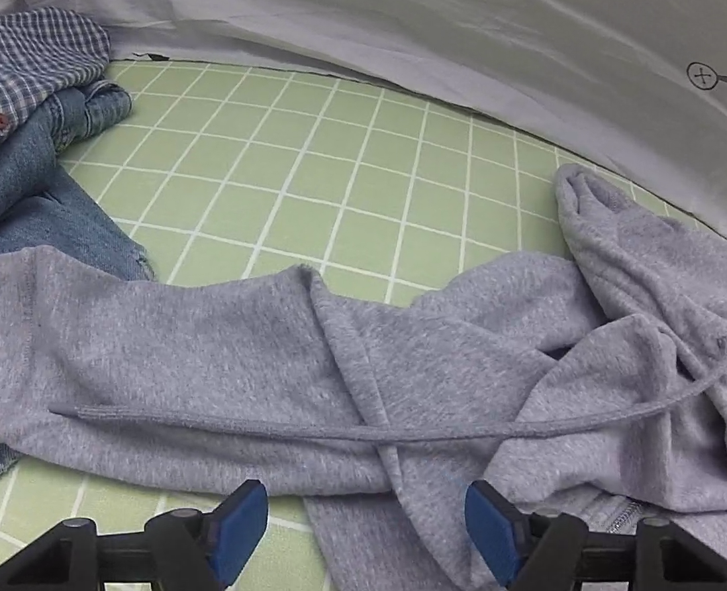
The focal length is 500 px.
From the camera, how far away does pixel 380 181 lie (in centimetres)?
32.1

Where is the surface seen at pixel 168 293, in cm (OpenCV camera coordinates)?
(-9.2, -0.3, 22.1)

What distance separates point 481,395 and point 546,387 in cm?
2.9

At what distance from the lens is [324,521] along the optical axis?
185mm

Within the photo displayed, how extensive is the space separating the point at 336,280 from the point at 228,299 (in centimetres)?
6.5

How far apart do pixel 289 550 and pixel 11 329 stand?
16.8 centimetres

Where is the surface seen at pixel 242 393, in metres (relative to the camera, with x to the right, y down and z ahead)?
(-0.052, 0.041, 0.204)

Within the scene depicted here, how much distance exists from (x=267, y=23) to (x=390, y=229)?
0.756 ft

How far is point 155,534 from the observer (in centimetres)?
8.2

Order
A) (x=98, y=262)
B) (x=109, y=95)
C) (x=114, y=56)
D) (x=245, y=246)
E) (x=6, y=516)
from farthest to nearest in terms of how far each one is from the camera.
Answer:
1. (x=114, y=56)
2. (x=109, y=95)
3. (x=245, y=246)
4. (x=98, y=262)
5. (x=6, y=516)

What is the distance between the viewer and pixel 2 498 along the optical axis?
0.549 feet

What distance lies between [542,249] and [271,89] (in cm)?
24.2

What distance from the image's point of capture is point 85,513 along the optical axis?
6.84 inches

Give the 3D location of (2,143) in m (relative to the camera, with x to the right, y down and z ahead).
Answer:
(-0.214, -0.101, 0.229)

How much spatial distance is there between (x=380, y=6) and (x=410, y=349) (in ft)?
0.960

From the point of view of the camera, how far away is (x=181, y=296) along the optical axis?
0.223 m

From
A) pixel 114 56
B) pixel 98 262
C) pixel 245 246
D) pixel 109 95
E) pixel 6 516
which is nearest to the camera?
pixel 6 516

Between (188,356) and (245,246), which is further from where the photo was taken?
(245,246)

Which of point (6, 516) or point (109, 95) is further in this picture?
point (109, 95)

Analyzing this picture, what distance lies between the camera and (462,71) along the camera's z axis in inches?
14.91

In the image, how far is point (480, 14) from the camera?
0.333m

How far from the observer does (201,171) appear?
0.303 metres

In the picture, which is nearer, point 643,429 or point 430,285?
point 643,429
